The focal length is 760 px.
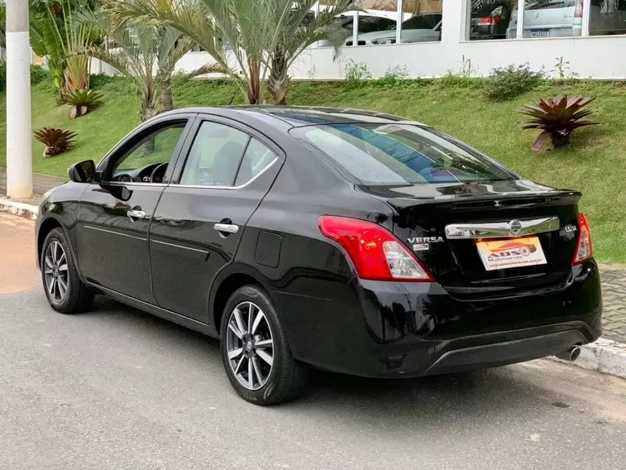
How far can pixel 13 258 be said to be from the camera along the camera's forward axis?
8.56 metres

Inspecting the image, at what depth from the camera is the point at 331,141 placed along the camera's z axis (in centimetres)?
436

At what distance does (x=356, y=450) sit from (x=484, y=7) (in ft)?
45.7

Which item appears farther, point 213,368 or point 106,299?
point 106,299

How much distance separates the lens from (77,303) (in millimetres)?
6048

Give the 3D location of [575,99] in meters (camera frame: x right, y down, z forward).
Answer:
(3.72, -1.91, 10.76)

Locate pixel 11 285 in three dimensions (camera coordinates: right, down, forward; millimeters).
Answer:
(-2854, 473, 7201)

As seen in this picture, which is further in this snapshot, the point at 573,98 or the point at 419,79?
the point at 419,79

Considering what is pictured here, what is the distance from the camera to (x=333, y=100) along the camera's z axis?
1662cm

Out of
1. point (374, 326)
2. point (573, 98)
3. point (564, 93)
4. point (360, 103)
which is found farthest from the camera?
point (360, 103)

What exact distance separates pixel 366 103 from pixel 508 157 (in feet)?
16.9

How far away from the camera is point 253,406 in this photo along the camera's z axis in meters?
4.22

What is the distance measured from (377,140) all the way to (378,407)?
5.10 feet

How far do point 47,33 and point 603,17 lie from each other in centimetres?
1700

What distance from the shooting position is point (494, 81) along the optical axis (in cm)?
1382

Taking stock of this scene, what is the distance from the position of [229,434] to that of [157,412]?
0.51 metres

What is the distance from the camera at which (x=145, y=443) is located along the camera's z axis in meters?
3.72

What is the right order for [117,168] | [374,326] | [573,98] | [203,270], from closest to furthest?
[374,326] < [203,270] < [117,168] < [573,98]

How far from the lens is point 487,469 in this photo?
3498 mm

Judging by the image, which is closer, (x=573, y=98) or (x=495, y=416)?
(x=495, y=416)

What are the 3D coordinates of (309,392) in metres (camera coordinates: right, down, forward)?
(-0.02, 0.92, 4.45)

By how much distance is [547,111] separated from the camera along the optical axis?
1081cm

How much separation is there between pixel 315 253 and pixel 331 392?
1100 millimetres
